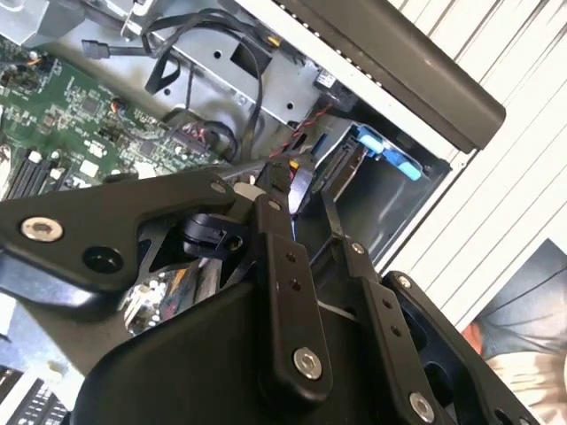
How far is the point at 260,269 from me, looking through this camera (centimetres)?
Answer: The point at 260,269 sits 8.9cm from the camera.
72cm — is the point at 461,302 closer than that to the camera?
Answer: Yes.
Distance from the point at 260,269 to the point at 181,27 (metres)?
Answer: A string stretched from the point at 181,27 to the point at 260,269 would measure 0.196m.
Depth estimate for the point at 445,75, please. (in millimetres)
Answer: Looking through the camera, the point at 445,75 is about 194mm away.
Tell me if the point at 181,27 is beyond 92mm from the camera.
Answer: Yes.
